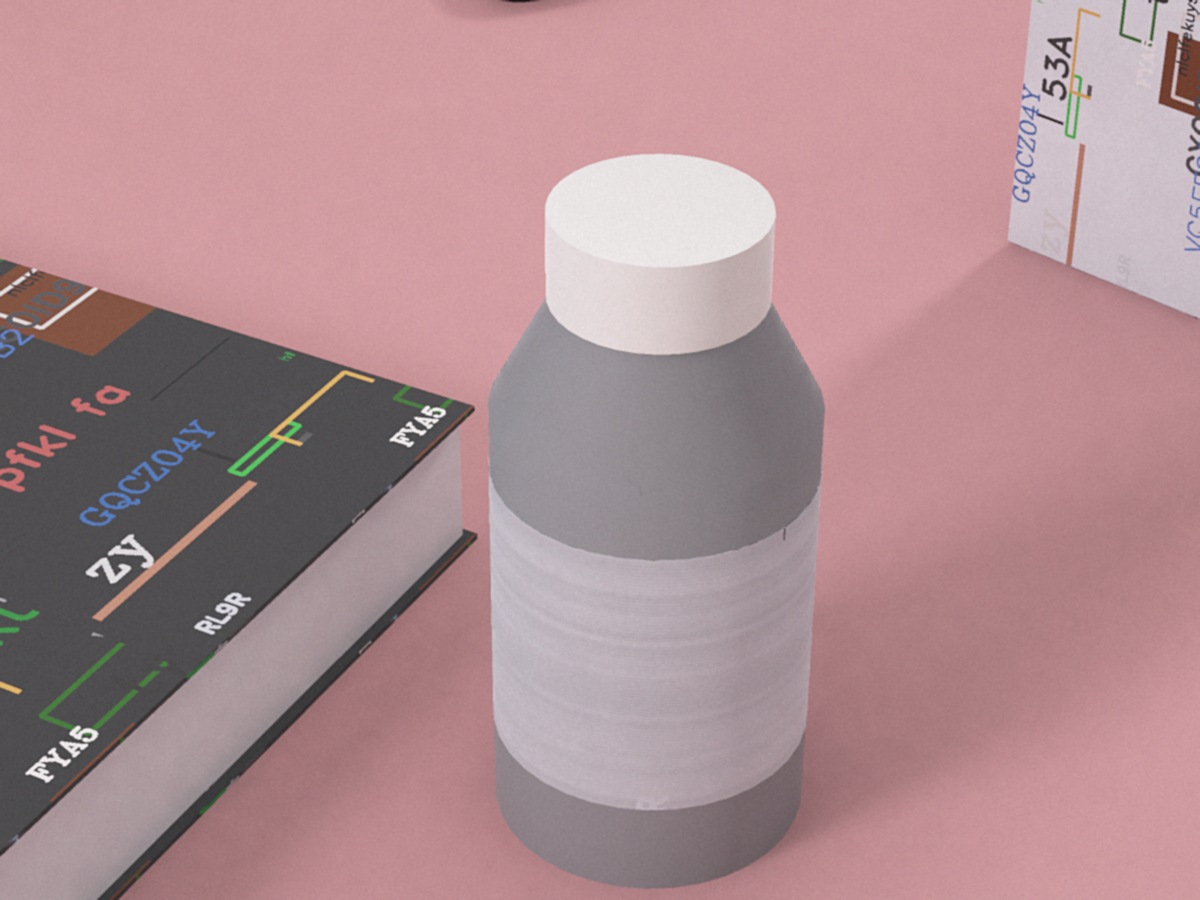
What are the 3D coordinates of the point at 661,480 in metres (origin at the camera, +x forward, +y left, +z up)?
(0.364, -0.008, -0.004)

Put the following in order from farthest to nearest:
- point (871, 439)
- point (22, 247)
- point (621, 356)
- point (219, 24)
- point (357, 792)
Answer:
point (219, 24)
point (22, 247)
point (871, 439)
point (357, 792)
point (621, 356)

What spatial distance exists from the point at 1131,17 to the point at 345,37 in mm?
194

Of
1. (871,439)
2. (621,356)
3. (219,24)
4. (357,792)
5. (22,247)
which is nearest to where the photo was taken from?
(621,356)

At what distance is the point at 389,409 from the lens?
0.46 metres

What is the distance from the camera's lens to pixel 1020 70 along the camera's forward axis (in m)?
0.62

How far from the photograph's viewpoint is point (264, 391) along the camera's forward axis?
46.1 cm

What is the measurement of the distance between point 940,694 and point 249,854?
11.1 centimetres

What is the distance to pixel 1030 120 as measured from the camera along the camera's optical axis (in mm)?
539

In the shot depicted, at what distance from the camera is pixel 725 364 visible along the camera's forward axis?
36.5 cm

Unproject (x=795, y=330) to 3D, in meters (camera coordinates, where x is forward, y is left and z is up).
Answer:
(0.529, -0.037, 0.022)

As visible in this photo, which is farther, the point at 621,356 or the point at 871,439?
the point at 871,439

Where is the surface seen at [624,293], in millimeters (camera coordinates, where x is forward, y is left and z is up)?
(357, -3, 20)

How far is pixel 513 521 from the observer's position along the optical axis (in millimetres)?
379

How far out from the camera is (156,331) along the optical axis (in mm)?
476

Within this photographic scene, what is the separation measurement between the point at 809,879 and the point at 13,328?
170 mm

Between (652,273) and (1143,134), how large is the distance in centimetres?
19.6

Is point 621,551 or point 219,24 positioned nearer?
point 621,551

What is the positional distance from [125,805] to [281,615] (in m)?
0.04

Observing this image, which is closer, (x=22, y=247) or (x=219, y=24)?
(x=22, y=247)

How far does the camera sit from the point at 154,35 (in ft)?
2.07

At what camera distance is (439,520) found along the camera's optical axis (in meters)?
0.46

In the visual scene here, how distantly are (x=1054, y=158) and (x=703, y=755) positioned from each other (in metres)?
0.19
